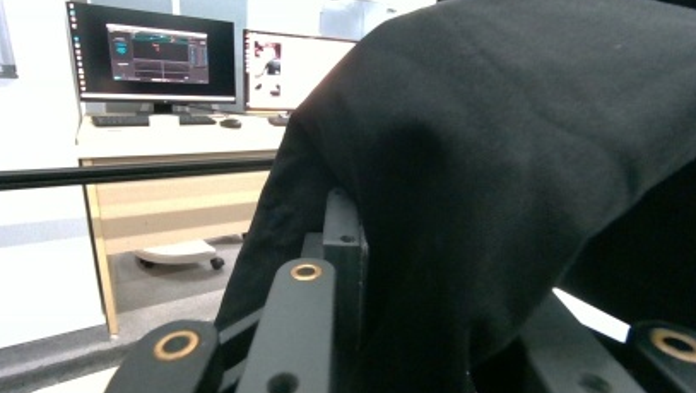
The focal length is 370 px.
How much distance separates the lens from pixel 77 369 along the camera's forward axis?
3.973ft

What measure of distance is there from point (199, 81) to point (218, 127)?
303 mm

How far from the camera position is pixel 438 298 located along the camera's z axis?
0.066 m

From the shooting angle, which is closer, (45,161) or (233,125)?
(45,161)

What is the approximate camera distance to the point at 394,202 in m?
0.078

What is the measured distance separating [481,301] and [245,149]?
133.2 cm

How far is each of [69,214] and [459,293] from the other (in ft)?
4.766

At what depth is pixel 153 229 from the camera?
1338mm

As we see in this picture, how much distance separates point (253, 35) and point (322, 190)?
177.2 centimetres

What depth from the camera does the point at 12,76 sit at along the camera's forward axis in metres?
1.070

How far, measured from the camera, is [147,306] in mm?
1535

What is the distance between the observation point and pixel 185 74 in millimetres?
1597

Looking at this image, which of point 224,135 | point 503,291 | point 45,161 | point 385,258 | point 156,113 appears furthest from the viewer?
point 156,113

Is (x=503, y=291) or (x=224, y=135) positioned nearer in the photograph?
(x=503, y=291)

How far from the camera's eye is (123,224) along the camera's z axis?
1281 mm

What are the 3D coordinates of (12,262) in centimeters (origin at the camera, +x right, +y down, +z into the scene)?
(-105.2, 20.7, 115.6)

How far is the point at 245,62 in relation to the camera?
1.686m

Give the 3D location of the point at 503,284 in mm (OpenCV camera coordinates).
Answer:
(25, 14, 61)

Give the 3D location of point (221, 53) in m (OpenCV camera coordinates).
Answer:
(-0.564, -0.636, 1.641)

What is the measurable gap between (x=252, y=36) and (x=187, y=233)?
0.918m

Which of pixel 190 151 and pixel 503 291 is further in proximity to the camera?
pixel 190 151

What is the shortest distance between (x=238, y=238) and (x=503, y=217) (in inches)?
88.50

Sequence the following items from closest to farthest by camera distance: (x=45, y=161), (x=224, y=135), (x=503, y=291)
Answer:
(x=503, y=291) < (x=45, y=161) < (x=224, y=135)
